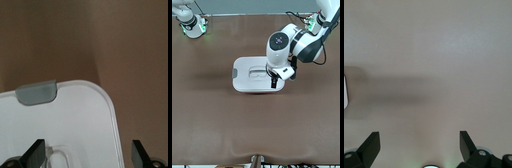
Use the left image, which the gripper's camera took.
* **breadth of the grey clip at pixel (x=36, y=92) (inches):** 1.3
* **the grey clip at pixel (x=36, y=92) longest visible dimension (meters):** 0.064
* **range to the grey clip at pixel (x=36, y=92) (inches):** 8.9
